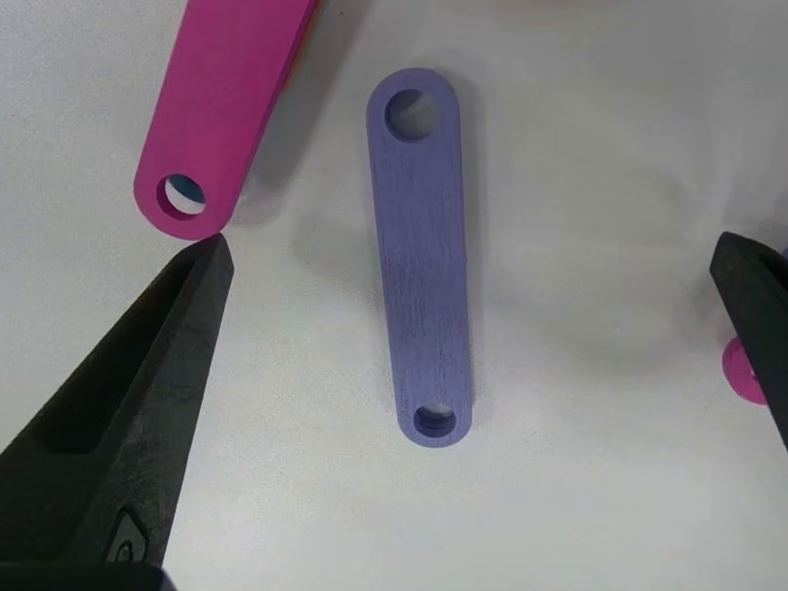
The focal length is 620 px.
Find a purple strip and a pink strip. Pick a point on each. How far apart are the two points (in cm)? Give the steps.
Purple strip: pixel (421, 256), depth ≈ 13.4 cm
Pink strip: pixel (233, 82), depth ≈ 11.4 cm
Difference across the image ≈ 4.7 cm
Depth difference = 13.4 − 11.4 = 2.0 cm
Total distance = √(difference across the image² + depth difference²) = √(4.7² + 2.0²) = 5.1 cm
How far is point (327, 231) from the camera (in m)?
0.14
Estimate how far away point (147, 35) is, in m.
0.12
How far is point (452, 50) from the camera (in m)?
0.12
